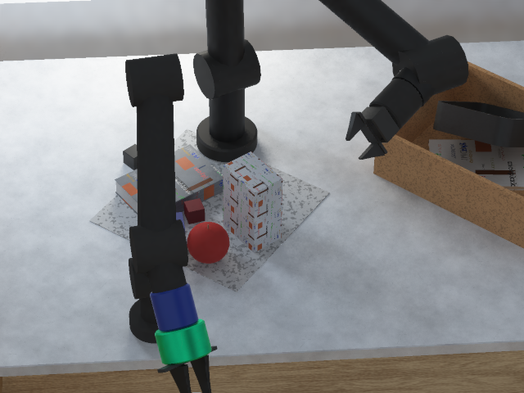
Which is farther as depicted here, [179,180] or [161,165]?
[179,180]

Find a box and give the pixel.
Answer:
[252, 201]

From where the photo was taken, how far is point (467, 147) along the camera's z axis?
153.45 inches

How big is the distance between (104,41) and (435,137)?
0.792m

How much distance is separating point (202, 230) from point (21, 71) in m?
0.712

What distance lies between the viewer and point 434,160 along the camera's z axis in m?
3.718

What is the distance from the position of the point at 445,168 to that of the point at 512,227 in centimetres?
17.6

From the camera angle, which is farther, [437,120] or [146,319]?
[437,120]

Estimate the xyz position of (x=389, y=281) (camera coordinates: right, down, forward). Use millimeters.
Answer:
(247, 164, 3627)

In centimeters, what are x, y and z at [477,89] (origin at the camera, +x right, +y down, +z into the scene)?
(45.6, -22.6, 395.3)

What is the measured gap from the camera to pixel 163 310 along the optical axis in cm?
300.9

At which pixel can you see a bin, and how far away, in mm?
(481,124), 3741 mm

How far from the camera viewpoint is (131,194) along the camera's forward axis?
12.292ft

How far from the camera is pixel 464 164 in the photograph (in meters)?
3.860

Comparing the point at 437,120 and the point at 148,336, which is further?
the point at 437,120

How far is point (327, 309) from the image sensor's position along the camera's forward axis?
3.570 meters

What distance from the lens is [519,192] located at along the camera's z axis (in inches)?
150.15

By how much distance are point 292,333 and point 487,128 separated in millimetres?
594

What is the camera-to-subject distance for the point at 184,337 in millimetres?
3002
